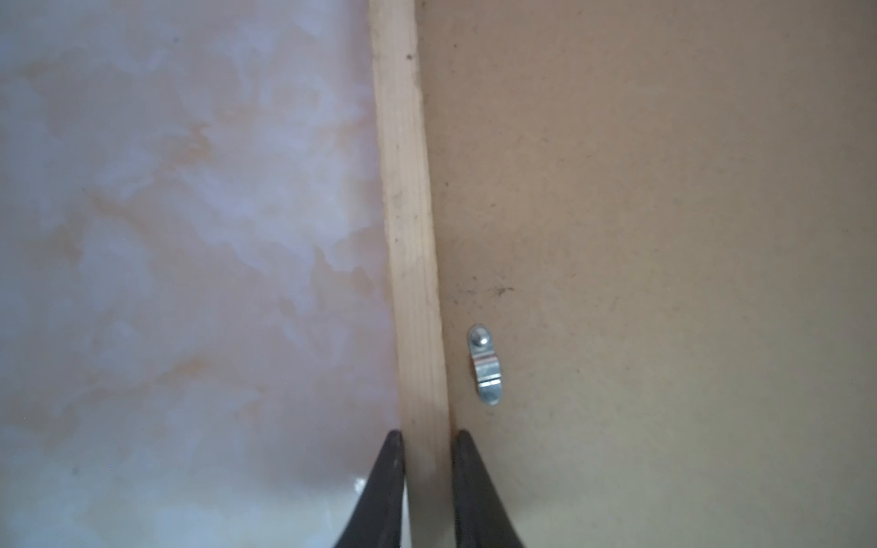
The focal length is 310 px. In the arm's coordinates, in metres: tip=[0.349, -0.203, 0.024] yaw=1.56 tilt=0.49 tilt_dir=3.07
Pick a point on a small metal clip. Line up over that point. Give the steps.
Small metal clip: pixel (488, 375)
Going straight down, the gripper lands at: (425, 450)
Gap right in the image ≈ 0.021 m
Gap up in the image ≈ 0.019 m
Image right, in the arm's axes = (cos(yaw), sin(yaw)) = (cos(1.56), sin(1.56)) = (0.011, 1.000)
Image up, in the arm's axes = (-sin(yaw), cos(yaw)) = (-1.000, 0.011)
Move = gap right · image right + gap up · image up = 0.021 · (0.011, 1.000) + 0.019 · (-1.000, 0.011) = (-0.019, 0.021) m
New position = tip + move = (0.349, -0.203) + (-0.019, 0.021) = (0.330, -0.182) m
Distance to move = √((-0.019)² + 0.021²) = 0.028 m
Lined up to begin with (within 0.02 m)? 0.028 ≥ 0.02, so no
